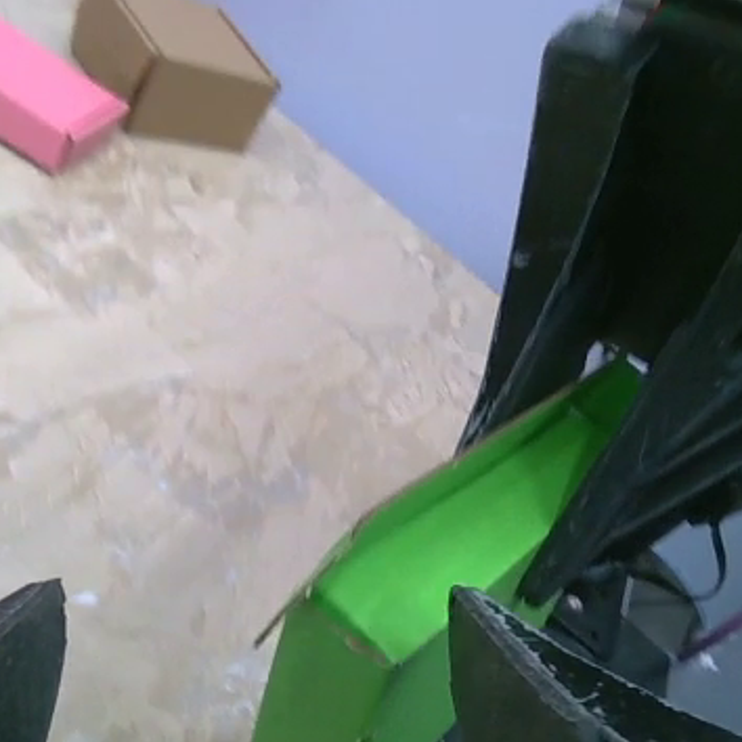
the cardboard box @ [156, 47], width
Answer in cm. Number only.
15.2
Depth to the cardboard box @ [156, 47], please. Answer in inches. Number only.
21.2
